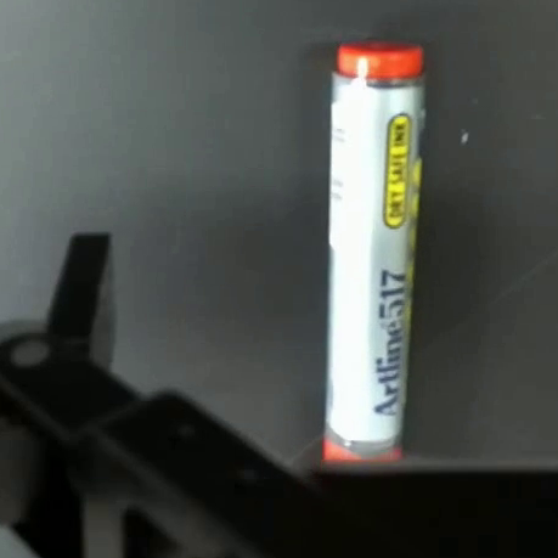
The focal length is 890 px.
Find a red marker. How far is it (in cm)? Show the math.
Position in the image: (375, 255)
Edge pixels: (328, 250), (414, 254)
Apparent span = sqrt((414 - 328)**2 + (254 - 250)**2) = 86 px
Real span ~ 1.8 cm
Distance from the camera = focal length * real span / apparent span = 890 * 1.8 / 86 = 18.6 cm
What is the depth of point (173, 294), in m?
0.216
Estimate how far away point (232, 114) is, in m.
0.202
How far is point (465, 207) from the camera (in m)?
0.205
